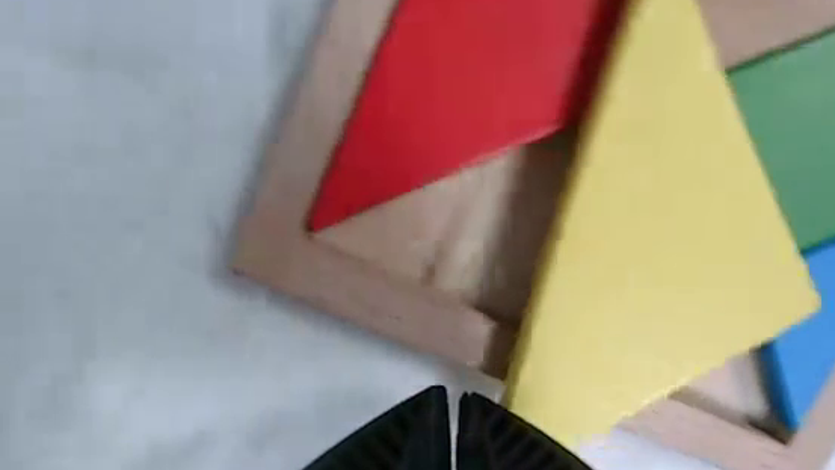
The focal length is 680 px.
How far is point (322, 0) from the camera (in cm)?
14.3
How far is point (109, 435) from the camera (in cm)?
15.2
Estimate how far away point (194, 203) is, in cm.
14.7
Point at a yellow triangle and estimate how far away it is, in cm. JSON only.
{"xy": [665, 233], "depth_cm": 15.0}
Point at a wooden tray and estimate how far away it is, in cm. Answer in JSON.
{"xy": [348, 284], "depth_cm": 15.2}
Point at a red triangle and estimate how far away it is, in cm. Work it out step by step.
Position in the image: (455, 79)
Edge pixels: (372, 61), (548, 134)
Span in the image = sqrt((548 - 372)^2 + (134 - 61)^2) = 191 px
Physical span ≈ 4.0 cm
Distance from the camera = focal length * physical span / span in the image = 680 * 4.0 / 191 = 14.2 cm
